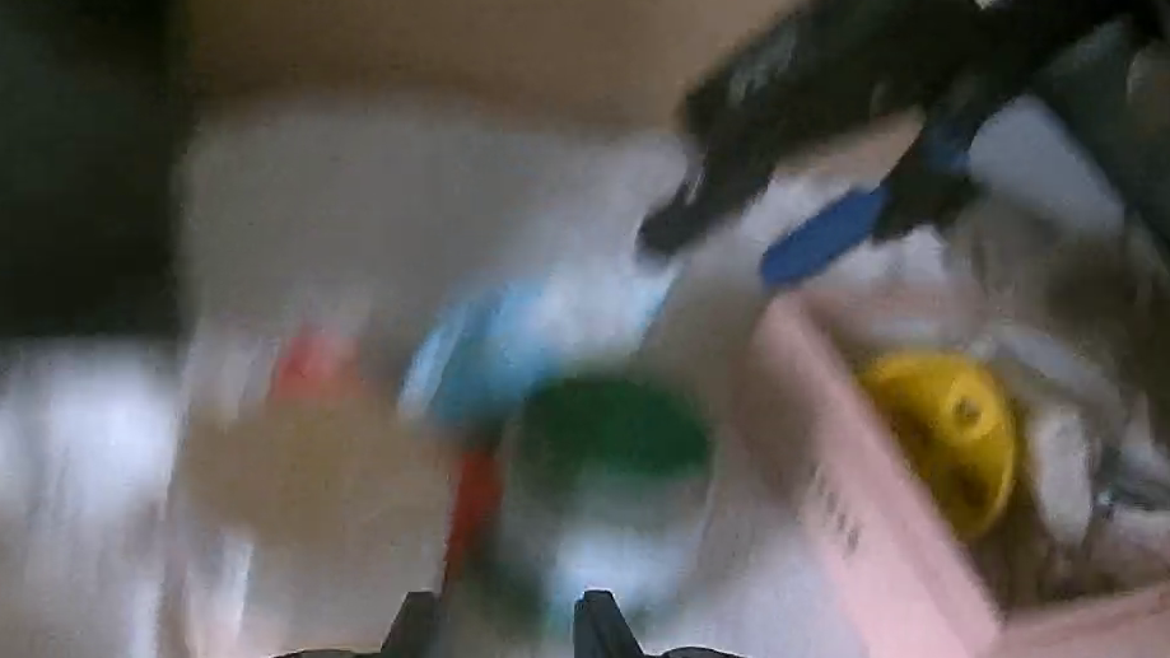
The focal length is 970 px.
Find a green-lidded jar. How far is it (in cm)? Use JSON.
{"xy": [605, 458], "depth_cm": 30.3}
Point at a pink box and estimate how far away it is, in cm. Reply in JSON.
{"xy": [909, 586], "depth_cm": 33.0}
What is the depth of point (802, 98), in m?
0.238
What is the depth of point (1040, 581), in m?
0.365
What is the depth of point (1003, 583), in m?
0.372
